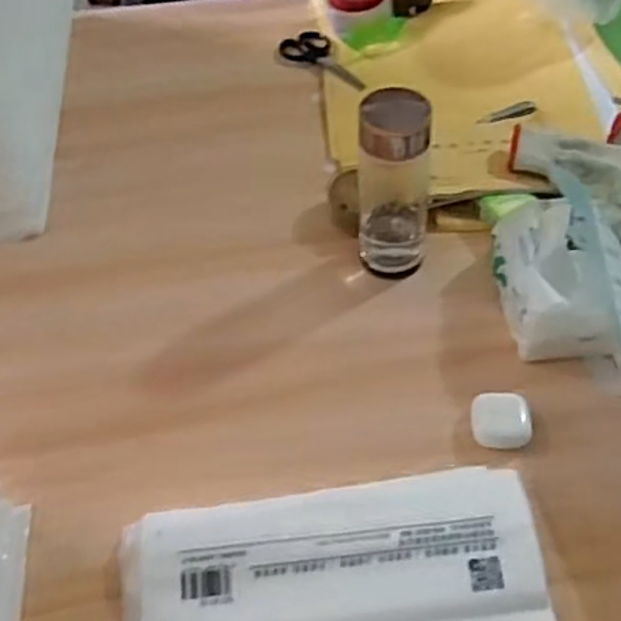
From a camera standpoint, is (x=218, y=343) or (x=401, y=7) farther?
(x=401, y=7)

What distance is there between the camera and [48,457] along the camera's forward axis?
68.2cm

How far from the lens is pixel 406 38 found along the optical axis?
3.284ft

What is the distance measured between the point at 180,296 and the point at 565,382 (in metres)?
0.385

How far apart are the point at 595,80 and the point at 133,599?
2.417 ft

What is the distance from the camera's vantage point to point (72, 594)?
61.3cm

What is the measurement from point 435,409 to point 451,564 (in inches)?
5.87

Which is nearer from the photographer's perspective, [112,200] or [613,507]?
[613,507]

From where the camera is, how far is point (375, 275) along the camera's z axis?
787mm

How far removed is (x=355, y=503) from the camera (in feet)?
2.052

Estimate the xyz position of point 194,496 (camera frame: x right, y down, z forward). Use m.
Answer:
(-0.098, 0.158, 0.678)

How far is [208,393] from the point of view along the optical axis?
0.744 metres

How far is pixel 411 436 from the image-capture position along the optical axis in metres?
0.686

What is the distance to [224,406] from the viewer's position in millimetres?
735

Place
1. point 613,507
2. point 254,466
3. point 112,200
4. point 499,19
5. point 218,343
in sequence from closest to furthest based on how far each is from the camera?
point 613,507
point 254,466
point 218,343
point 112,200
point 499,19

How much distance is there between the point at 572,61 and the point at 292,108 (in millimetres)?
340

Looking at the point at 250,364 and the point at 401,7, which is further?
the point at 401,7

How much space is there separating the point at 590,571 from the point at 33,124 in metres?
0.684

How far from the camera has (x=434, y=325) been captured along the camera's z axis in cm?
74.3

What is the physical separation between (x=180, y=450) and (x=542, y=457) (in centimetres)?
31.3

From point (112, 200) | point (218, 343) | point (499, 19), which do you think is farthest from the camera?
point (499, 19)

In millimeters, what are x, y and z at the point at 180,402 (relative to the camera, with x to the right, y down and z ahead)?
(-121, 86, 738)

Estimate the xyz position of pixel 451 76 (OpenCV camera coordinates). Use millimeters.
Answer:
(175, -289, 956)
